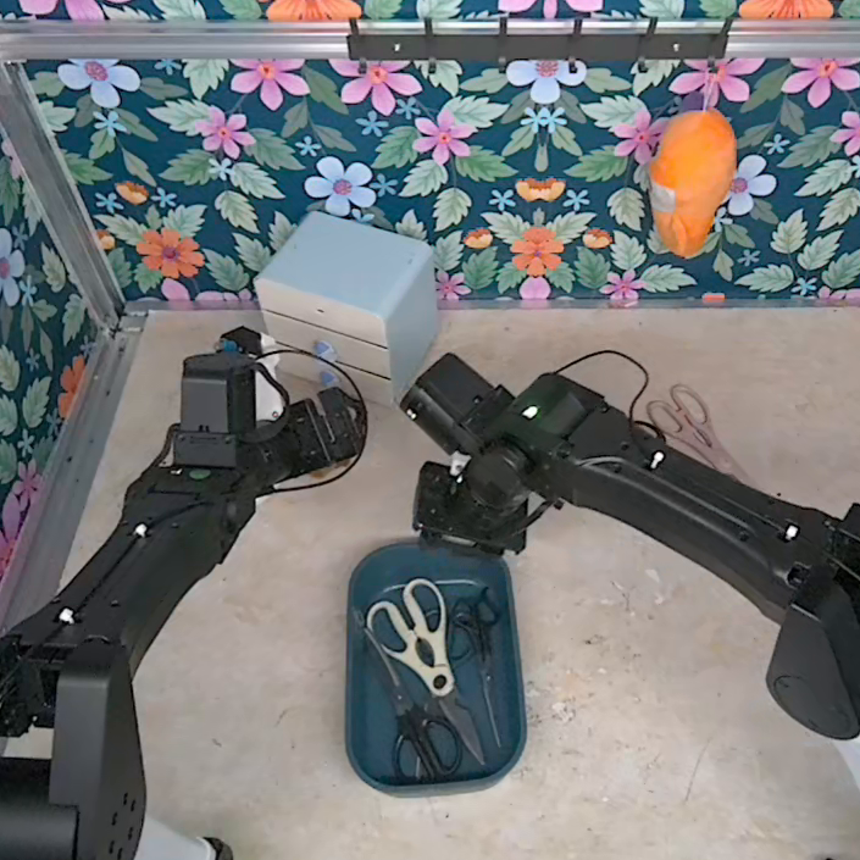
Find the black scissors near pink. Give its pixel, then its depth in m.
(481, 611), 0.934 m
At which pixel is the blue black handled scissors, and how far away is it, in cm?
(415, 748), 84.6 cm
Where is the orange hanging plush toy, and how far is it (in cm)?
(693, 182), 98.8 cm
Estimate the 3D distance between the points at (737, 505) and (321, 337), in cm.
62.0
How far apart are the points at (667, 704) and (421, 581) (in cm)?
27.7
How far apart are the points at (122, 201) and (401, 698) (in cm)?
71.3
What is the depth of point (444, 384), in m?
0.694
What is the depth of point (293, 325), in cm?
106.6
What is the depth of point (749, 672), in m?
0.907
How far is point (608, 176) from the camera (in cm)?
111.3
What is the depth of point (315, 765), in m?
0.853
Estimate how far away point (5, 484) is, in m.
1.040
